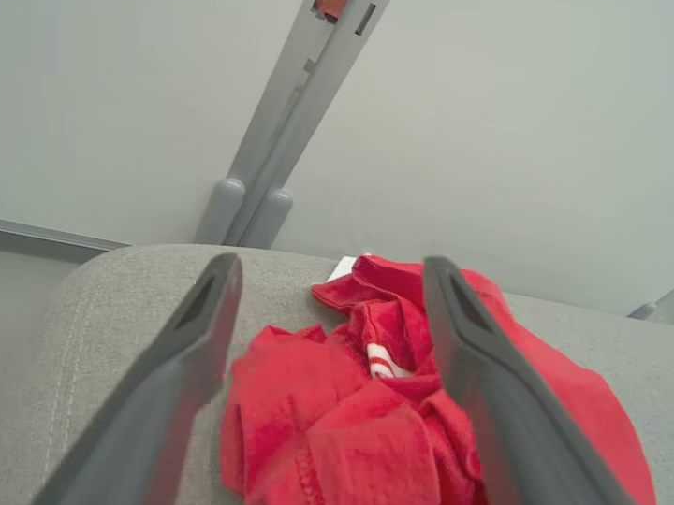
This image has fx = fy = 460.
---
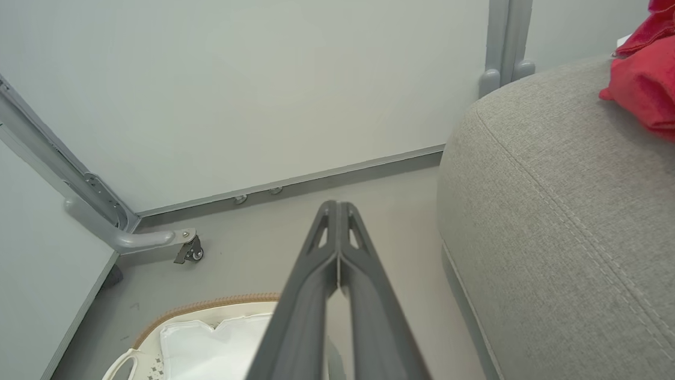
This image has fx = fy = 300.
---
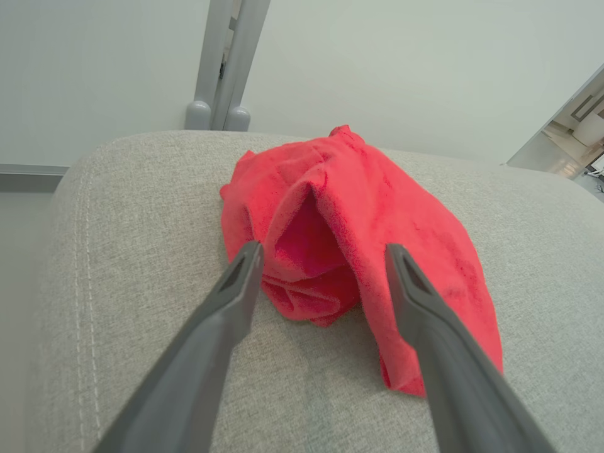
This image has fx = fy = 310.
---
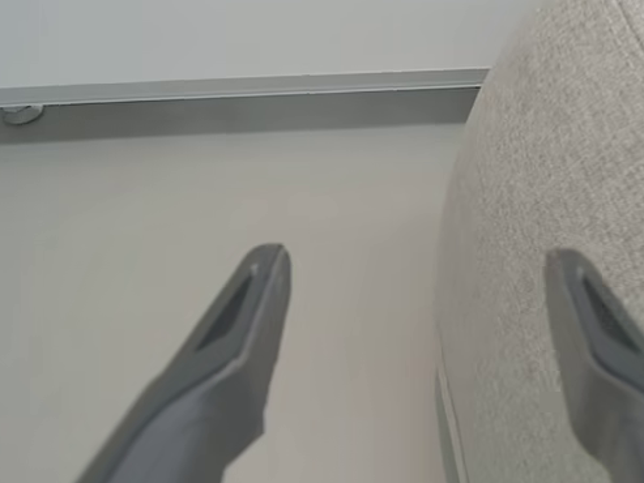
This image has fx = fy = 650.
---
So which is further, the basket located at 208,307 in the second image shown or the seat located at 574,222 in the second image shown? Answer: basket
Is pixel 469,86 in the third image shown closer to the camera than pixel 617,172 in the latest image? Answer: no
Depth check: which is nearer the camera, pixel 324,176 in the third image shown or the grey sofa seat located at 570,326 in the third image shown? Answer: pixel 324,176 in the third image shown
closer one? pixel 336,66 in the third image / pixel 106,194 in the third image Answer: pixel 106,194 in the third image
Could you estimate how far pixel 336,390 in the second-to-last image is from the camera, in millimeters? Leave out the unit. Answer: 158
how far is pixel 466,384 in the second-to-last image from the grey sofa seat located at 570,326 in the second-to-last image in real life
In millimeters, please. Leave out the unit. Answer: 305
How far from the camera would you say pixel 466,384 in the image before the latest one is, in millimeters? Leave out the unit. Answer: 60
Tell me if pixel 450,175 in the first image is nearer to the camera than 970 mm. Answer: yes
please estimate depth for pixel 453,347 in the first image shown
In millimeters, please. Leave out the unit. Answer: 89
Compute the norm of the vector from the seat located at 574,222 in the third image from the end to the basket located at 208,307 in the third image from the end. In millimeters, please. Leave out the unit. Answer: 479
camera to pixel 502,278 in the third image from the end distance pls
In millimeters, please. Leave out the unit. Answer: 279
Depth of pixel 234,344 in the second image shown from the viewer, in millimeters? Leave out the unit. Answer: 478
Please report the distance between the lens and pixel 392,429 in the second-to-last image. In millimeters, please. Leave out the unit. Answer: 153
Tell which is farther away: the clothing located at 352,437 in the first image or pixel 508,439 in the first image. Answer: clothing located at 352,437 in the first image
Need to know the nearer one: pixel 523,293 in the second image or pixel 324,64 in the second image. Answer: pixel 523,293 in the second image
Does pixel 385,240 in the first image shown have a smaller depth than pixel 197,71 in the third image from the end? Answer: no
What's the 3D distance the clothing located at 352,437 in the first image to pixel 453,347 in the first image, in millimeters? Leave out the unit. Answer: 88
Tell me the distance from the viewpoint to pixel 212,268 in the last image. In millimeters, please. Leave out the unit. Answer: 545
